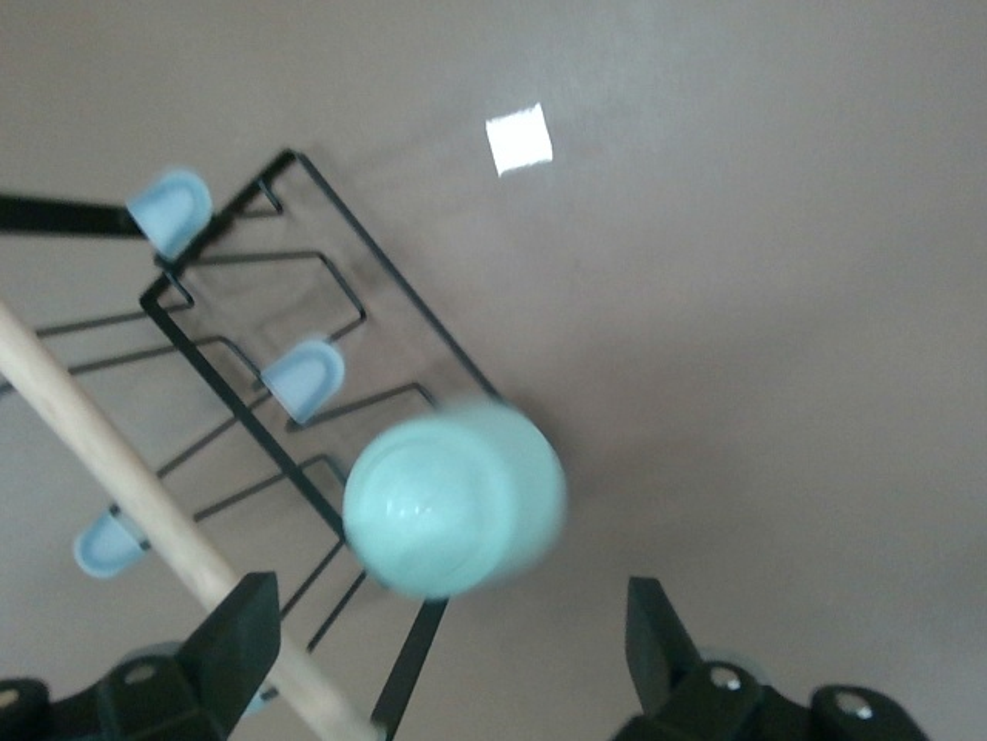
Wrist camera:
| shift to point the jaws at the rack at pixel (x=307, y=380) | 4.5 cm left and 5.6 cm up |
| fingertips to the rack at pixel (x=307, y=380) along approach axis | 2.0 cm |
